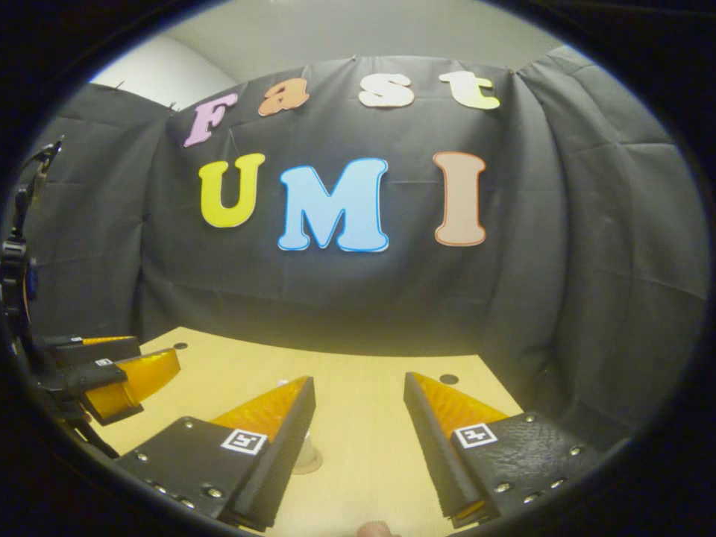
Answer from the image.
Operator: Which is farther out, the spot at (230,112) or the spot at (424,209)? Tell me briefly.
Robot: The spot at (230,112).
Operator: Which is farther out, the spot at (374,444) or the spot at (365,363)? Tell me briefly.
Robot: The spot at (365,363).
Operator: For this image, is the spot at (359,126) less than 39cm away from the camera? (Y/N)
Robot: N
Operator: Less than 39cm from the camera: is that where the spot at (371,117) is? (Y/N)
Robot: N
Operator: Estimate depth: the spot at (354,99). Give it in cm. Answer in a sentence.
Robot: I'd say 64.6cm.
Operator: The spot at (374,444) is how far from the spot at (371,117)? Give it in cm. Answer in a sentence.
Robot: They're about 96.5cm apart.
